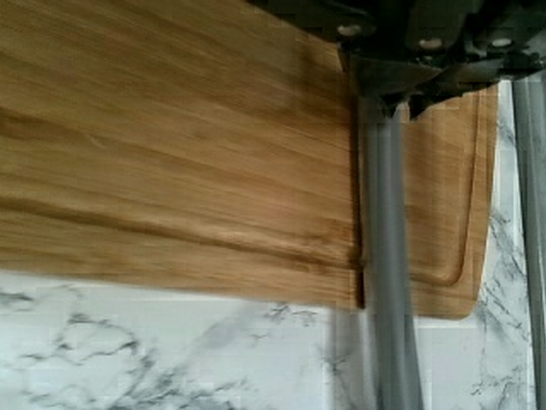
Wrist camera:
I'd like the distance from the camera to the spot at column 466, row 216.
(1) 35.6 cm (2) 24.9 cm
2
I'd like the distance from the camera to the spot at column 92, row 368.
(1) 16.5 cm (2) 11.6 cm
1
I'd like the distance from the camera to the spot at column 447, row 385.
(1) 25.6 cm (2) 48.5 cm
1
